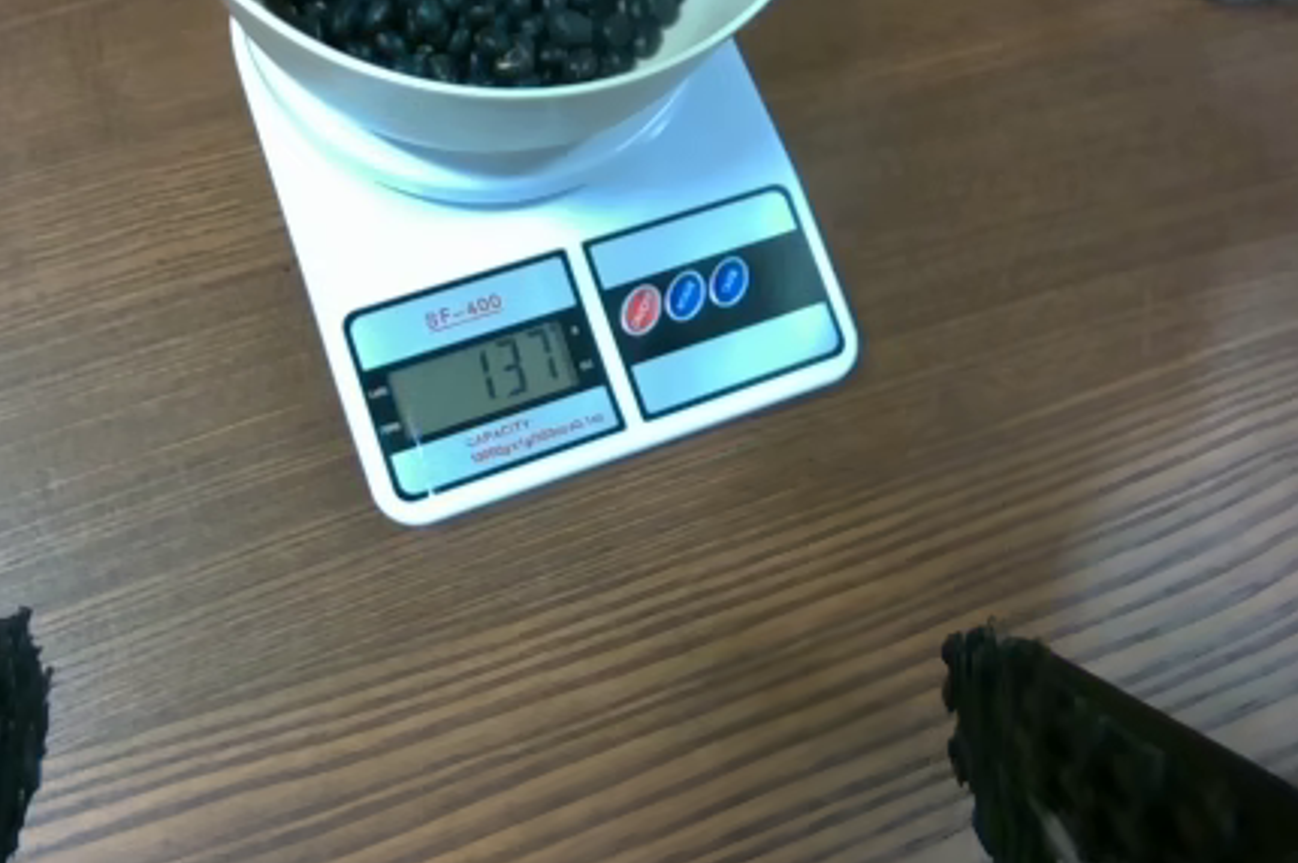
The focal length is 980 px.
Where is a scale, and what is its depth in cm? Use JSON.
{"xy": [575, 300], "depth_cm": 28.6}
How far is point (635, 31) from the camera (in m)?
0.283
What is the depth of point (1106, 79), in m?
0.354
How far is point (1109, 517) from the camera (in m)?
0.306
